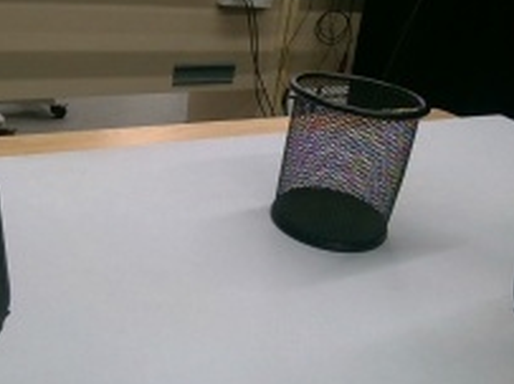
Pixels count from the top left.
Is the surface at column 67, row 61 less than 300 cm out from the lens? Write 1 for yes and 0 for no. 1
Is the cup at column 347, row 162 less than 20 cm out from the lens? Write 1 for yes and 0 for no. 0
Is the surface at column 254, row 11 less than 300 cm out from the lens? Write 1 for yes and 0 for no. 1
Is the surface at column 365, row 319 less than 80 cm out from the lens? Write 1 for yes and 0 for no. 1
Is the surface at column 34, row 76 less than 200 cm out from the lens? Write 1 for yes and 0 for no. 1
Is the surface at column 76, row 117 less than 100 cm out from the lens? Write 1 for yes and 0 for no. 0
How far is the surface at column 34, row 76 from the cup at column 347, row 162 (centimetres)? Just about 128.5 cm.
